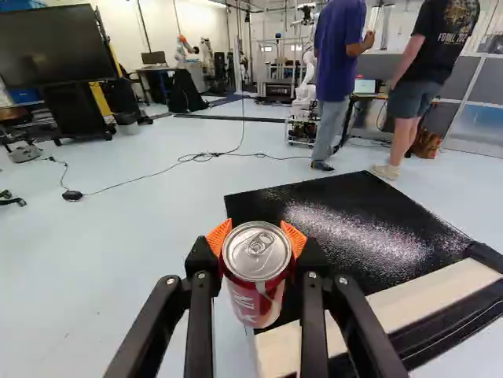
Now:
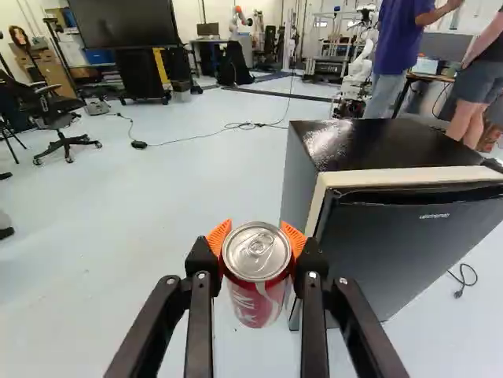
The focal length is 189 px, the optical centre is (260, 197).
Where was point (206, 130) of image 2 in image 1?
[156, 166]
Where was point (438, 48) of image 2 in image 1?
[373, 68]
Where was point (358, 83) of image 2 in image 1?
[307, 106]
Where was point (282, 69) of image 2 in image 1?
[235, 92]
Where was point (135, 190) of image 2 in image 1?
[64, 262]
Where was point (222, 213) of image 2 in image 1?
hidden
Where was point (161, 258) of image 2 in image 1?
[96, 363]
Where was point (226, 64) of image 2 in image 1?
[177, 92]
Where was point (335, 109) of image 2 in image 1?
[289, 132]
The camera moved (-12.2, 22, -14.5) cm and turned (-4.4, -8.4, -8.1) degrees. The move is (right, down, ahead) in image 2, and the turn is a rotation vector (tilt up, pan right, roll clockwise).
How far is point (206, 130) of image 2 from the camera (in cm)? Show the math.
Match in image 1: (156, 166)
Lens distortion: small
With the camera's turn undone = (156, 166) rotated by (4.4, 8.4, 8.1) degrees = (194, 142)
Disparity in x = 194 - 206 = -12 px
Pixels from centre = 194 - 260 = -66 px
Depth = (focal length · move right - pixels from centre · move ahead) / disparity = (189 · (-12.2) - (-66) · (-14.5)) / (-12) = (-2305.8 - 957) / (-12) = -3262.8 / (-12) = 271.9 cm
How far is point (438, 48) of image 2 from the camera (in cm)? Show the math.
Match in image 1: (373, 68)
Lens distortion: too large to triangulate
Depth by eye ≈ 241.6 cm
